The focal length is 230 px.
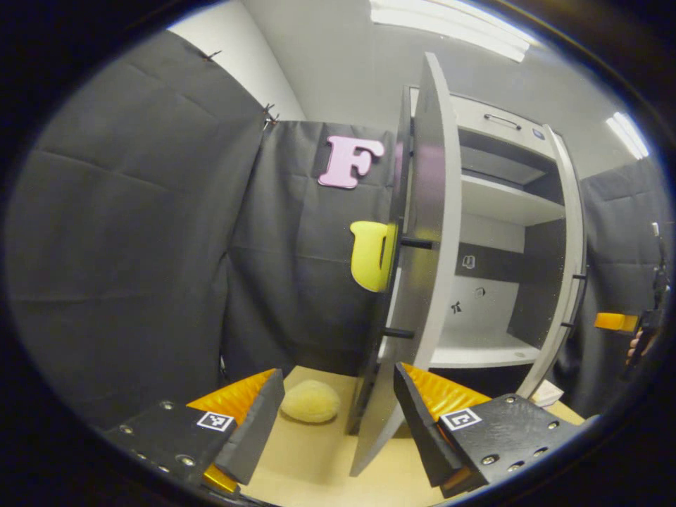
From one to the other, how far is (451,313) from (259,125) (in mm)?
1340

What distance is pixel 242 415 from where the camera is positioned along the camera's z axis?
75mm

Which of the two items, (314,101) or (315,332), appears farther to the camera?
(314,101)

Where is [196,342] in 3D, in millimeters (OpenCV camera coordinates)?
(-553, 394, 687)

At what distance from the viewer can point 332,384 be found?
0.815 m

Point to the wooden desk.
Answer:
[310,465]

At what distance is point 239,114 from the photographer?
0.815 metres

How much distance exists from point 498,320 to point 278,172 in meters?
1.173

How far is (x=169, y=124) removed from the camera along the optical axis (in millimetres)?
463

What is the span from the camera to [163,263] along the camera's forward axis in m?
0.562

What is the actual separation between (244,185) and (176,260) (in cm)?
53.1

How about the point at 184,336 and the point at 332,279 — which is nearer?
the point at 184,336

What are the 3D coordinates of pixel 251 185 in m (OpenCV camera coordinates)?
(-0.411, -0.369, 0.969)

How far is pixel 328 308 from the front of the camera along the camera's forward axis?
2.961 ft

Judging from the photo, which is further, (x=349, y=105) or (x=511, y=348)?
(x=349, y=105)

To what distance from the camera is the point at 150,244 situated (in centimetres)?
50.8

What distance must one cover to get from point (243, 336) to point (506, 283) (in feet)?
3.606

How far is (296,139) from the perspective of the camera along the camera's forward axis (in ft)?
3.402
